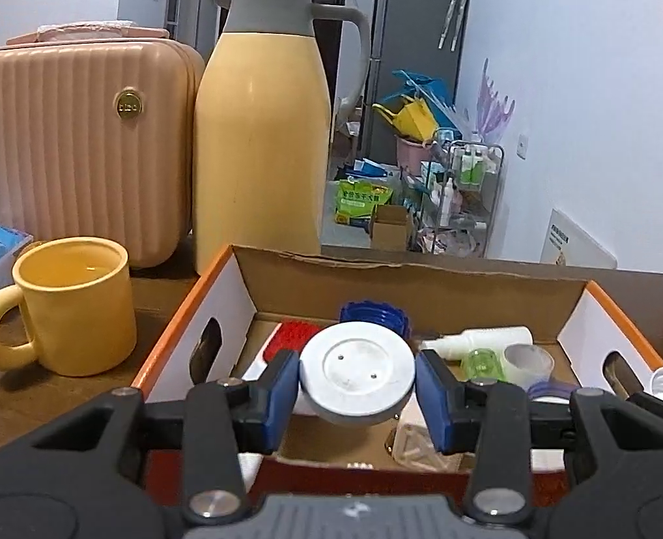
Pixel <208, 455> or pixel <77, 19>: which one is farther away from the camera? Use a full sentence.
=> Of the two, pixel <208, 455> and pixel <77, 19>, the farther is pixel <77, 19>.
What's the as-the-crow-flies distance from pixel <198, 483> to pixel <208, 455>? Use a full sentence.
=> The estimated distance from pixel <208, 455> to pixel <198, 483> is 0.8 centimetres.
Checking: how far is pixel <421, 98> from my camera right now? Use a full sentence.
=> Pixel <421, 98> sits 251.5 centimetres from the camera.
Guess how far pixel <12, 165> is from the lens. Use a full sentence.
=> Pixel <12, 165> is at a depth of 41.9 centimetres.
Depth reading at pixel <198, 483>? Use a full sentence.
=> The distance from the camera to pixel <198, 483> is 6.7 centimetres.
